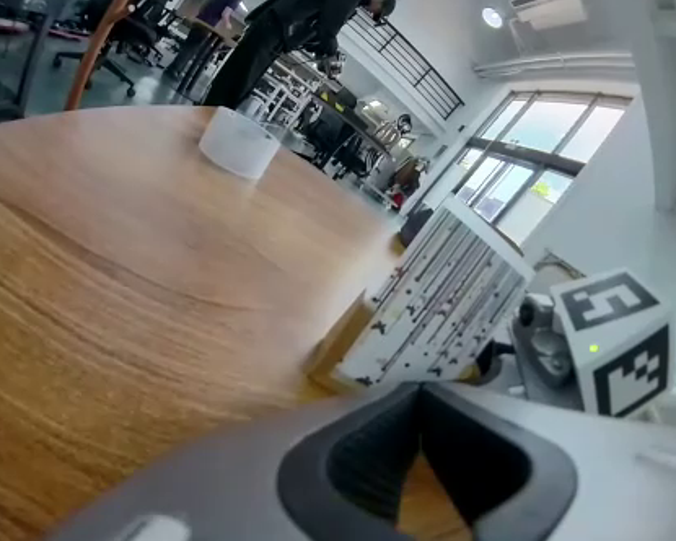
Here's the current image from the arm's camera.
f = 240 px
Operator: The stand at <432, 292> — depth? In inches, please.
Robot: The estimated depth of the stand at <432, 292> from the camera is 5.8 in.
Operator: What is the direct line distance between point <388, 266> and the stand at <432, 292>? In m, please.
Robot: Straight-line distance, point <388, 266> to the stand at <432, 292>: 0.283 m.
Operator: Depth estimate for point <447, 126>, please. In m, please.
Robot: In this image, the depth of point <447, 126> is roughly 5.099 m.
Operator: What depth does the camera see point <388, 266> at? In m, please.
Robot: The estimated depth of point <388, 266> from the camera is 0.428 m.
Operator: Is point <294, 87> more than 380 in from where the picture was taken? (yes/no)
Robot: no
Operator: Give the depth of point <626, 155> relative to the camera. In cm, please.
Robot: Looking through the camera, point <626, 155> is about 148.2 cm away.
